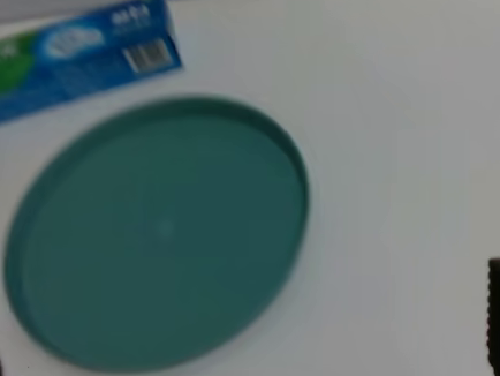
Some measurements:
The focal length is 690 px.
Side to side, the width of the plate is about 0.203 m.
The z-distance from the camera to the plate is 0.464 m.
